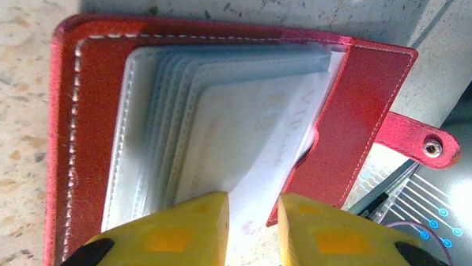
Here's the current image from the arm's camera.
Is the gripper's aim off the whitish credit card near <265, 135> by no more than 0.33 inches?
no
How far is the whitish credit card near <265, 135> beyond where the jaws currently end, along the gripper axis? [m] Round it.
around 0.01 metres
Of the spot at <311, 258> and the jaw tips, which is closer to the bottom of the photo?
the spot at <311, 258>
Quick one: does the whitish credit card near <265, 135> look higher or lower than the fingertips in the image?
higher
